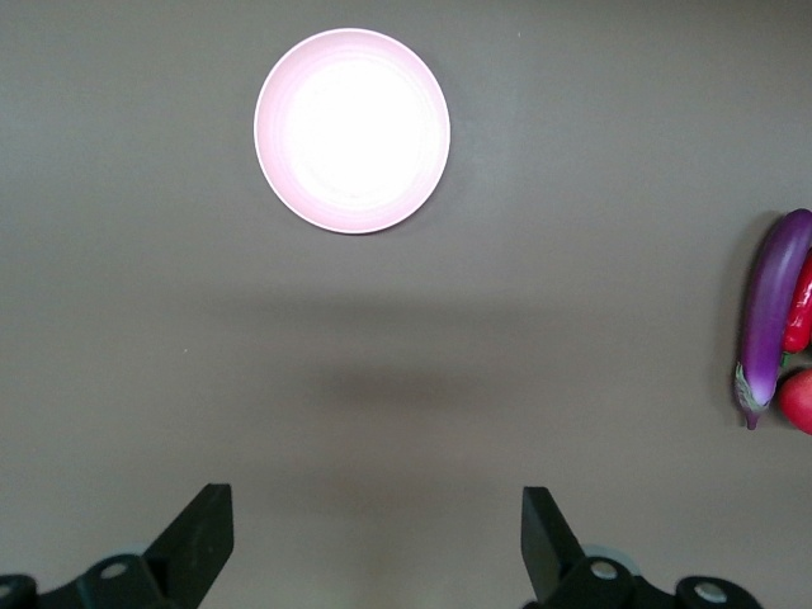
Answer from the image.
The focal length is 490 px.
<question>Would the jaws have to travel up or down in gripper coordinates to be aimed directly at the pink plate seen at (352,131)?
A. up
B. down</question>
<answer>A</answer>
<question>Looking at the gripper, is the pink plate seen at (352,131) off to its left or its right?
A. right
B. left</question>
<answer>B</answer>
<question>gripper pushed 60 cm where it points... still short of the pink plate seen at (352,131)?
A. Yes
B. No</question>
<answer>B</answer>
